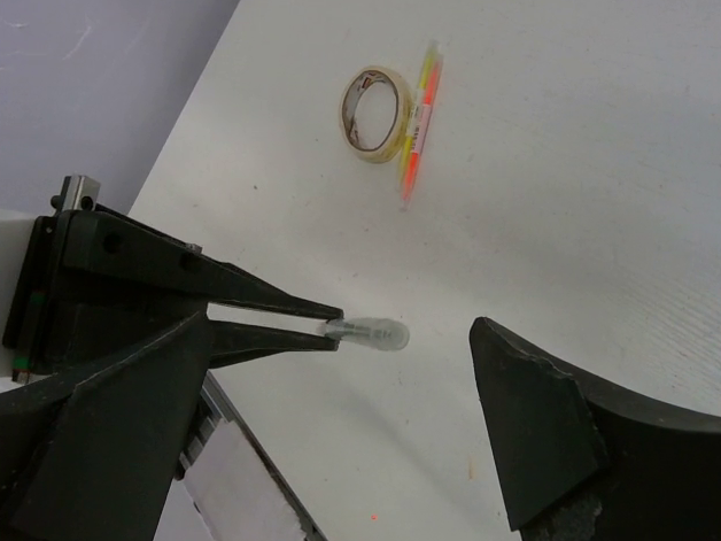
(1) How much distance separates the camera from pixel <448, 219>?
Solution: Depth: 39.5 cm.
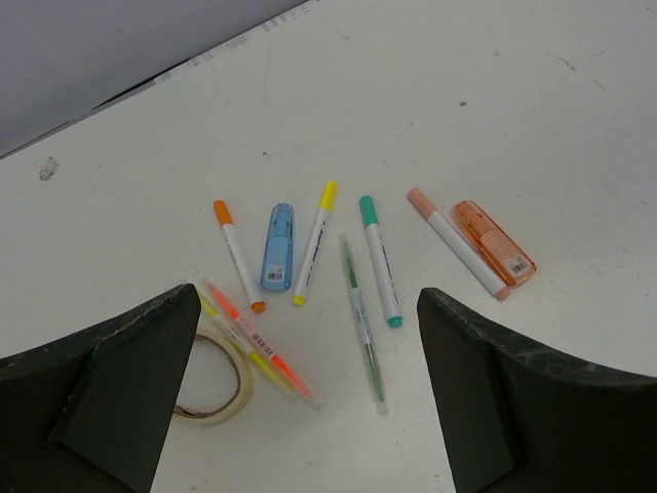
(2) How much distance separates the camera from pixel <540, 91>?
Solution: Depth: 39.4 cm.
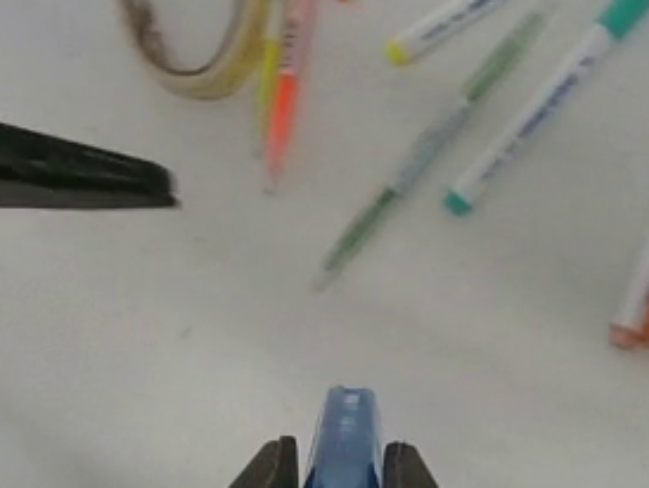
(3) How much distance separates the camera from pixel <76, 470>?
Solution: Depth: 45.0 cm.
